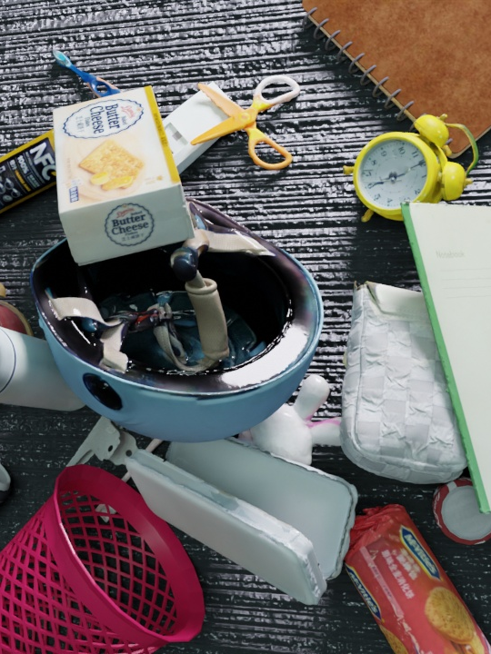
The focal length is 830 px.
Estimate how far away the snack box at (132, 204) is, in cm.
76.1
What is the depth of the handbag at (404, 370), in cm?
71.7
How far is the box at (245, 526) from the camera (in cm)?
75.7
